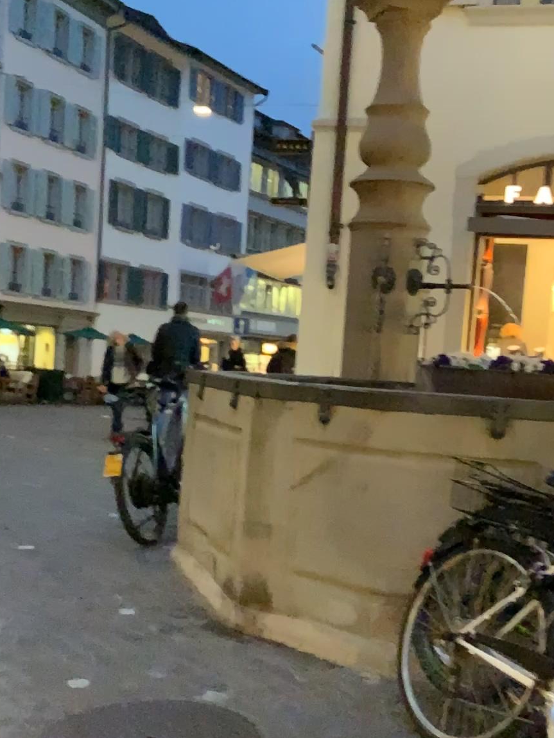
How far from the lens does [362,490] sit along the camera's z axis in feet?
13.4

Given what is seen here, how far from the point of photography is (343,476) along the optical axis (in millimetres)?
4144

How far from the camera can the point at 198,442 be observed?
478cm

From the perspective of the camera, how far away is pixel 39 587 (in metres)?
4.97

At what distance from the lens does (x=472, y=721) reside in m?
3.24

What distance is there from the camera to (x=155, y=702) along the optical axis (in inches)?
138

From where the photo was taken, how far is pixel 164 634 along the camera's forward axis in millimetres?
4296

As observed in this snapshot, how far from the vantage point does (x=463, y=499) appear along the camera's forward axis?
3.78 m

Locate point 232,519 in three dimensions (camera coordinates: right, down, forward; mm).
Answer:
(-199, 669, 4518)

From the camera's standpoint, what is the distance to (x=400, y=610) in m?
3.91
